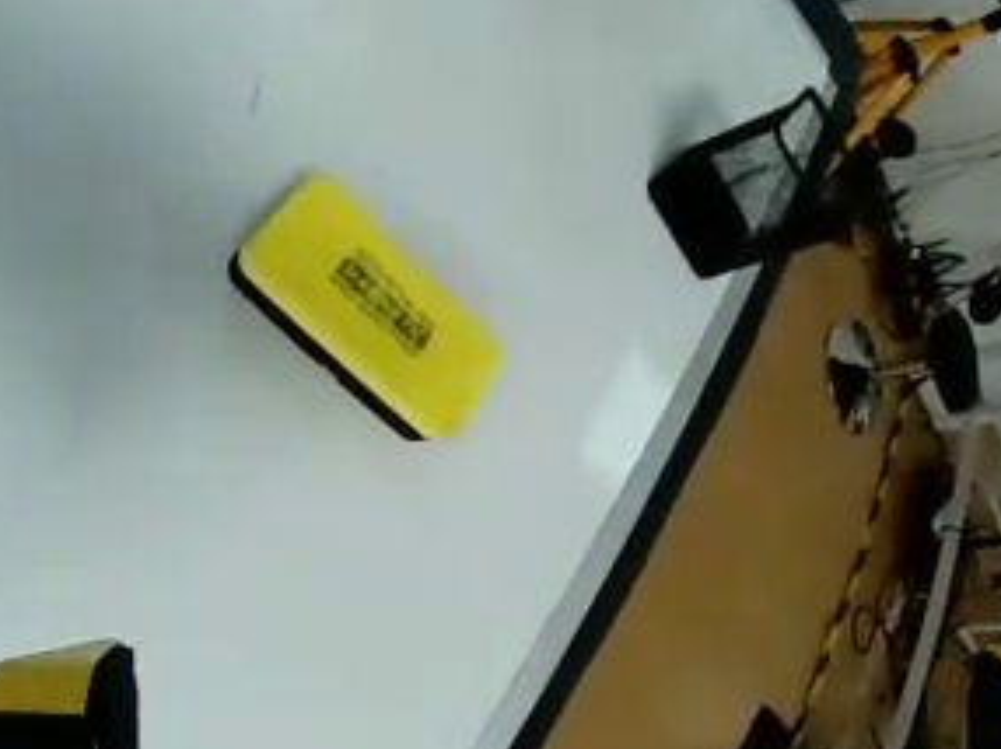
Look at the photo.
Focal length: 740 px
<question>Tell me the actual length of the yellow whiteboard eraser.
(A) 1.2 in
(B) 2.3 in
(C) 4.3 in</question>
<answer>(C)</answer>
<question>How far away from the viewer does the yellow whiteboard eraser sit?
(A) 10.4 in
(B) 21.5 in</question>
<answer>(A)</answer>
